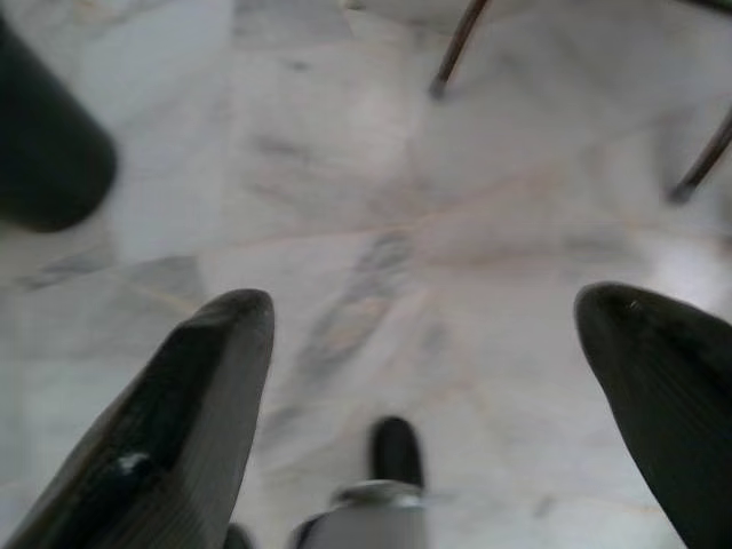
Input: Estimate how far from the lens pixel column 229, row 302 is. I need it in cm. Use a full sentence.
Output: The z-distance from the camera to pixel column 229, row 302 is 8.5 centimetres.
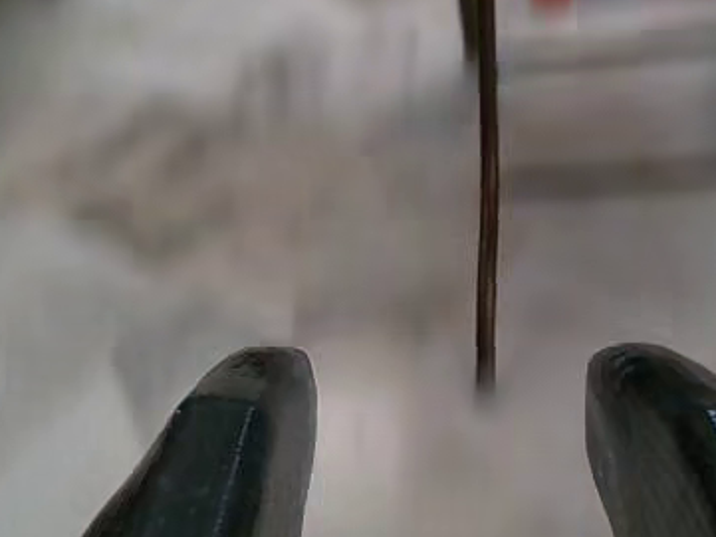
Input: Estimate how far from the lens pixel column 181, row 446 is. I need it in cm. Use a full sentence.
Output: The z-distance from the camera to pixel column 181, row 446 is 6.8 centimetres.
